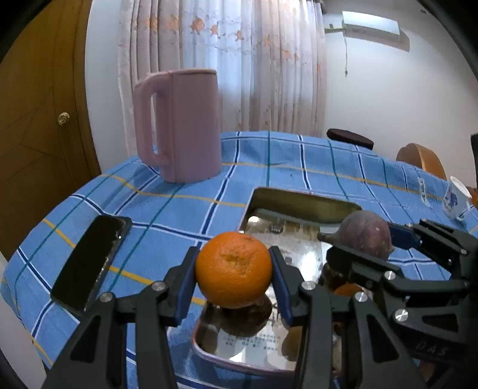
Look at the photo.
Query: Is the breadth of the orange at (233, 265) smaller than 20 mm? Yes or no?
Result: no
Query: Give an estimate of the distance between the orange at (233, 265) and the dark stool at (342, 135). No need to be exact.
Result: That's roughly 2163 mm.
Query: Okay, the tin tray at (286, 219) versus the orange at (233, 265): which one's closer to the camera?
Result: The orange is the nearer one.
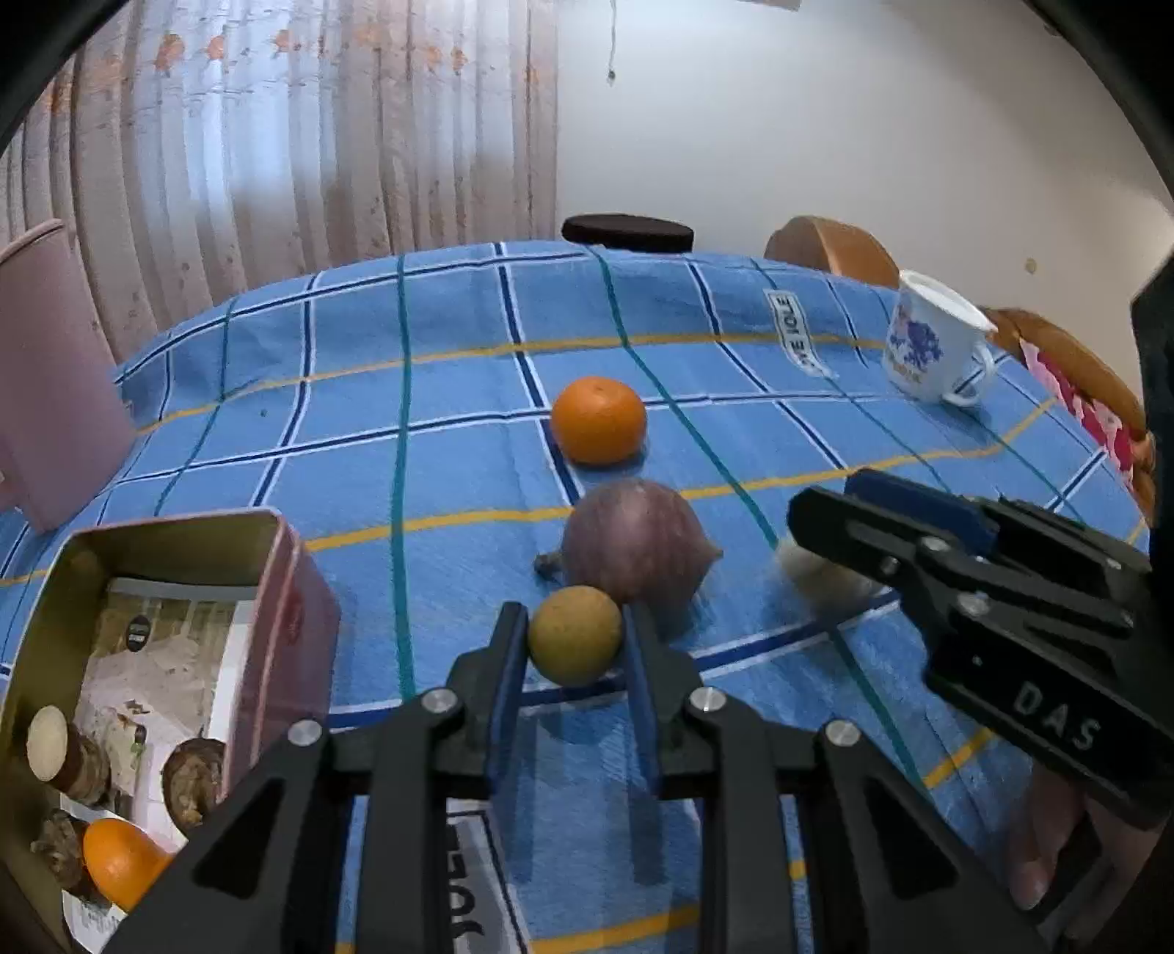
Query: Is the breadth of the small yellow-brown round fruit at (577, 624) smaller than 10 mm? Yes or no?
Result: no
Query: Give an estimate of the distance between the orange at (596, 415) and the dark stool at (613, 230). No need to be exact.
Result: That's roughly 1862 mm.
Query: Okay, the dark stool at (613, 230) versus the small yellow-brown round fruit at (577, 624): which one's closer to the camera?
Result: The small yellow-brown round fruit is the nearer one.
